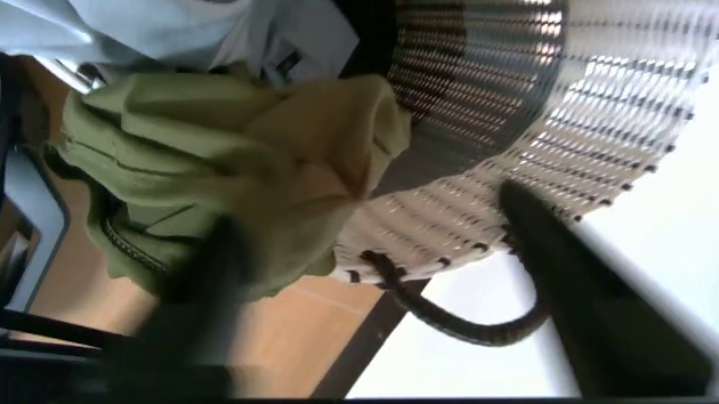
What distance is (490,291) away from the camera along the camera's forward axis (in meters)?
0.759

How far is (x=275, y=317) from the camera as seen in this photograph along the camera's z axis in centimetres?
81.5

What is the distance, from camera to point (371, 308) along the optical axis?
35.18 inches

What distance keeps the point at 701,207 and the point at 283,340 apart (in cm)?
80.6

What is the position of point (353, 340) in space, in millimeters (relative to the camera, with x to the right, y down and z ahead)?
(-14, 331, 885)

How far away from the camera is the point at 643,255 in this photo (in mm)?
593

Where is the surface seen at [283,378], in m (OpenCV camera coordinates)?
(-0.183, 0.427, 0.893)

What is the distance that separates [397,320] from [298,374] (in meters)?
0.282

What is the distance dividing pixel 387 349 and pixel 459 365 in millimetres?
169

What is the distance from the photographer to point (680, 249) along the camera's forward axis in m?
0.562

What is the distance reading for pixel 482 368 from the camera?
69.1 cm

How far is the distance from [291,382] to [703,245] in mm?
848

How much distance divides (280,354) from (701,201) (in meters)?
0.841

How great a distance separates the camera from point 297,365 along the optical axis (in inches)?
34.49

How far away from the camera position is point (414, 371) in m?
0.758

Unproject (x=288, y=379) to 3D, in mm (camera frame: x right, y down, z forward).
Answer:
(-172, 430, 894)

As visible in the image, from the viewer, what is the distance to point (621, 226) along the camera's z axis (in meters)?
0.626

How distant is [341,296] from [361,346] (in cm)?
12.5
